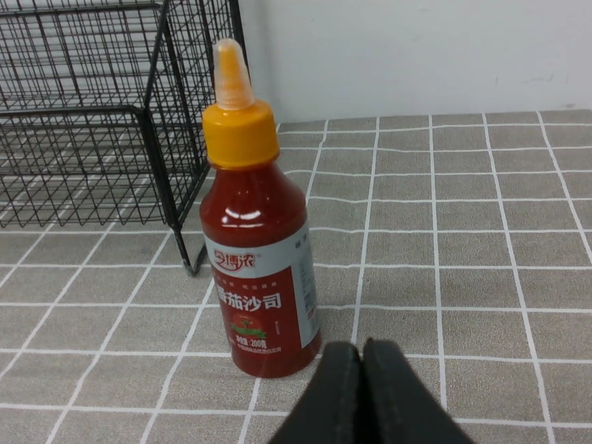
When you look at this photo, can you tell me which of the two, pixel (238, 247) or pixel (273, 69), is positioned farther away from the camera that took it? Pixel (273, 69)
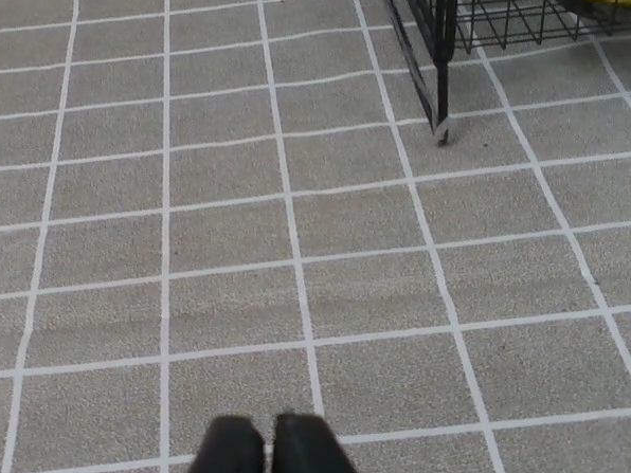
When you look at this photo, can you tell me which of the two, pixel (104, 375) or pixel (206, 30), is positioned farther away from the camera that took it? Pixel (206, 30)
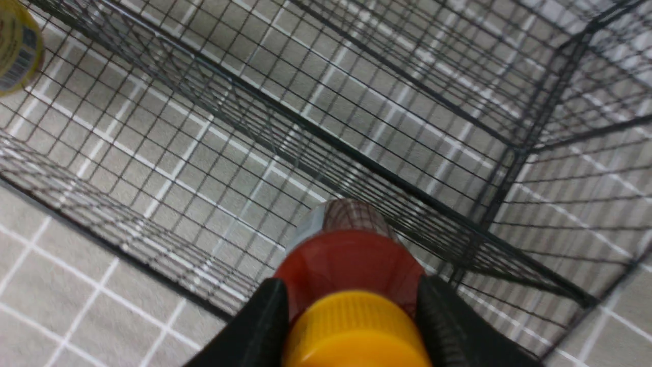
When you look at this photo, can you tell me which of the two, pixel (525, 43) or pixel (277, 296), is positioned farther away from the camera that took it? Pixel (525, 43)
